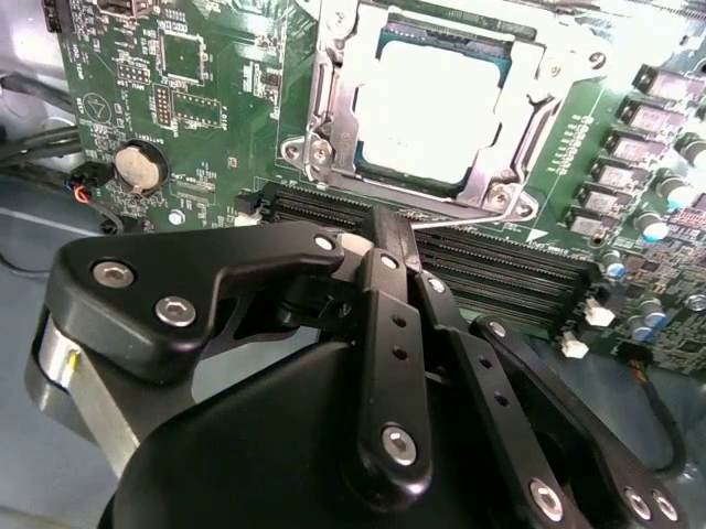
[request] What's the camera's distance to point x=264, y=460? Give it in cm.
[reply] 6.2
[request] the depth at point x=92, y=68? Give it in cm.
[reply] 17.1
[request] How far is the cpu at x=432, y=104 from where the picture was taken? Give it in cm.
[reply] 14.7
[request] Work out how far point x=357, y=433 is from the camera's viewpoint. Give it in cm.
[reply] 6.4
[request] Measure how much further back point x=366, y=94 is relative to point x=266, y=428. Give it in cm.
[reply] 8.4
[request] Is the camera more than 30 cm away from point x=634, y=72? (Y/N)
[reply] N
